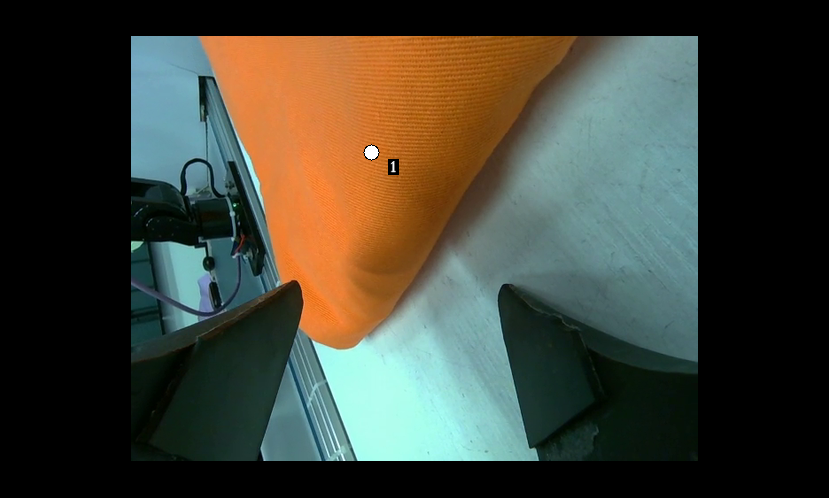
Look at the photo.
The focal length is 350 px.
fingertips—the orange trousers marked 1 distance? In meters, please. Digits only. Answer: 0.059
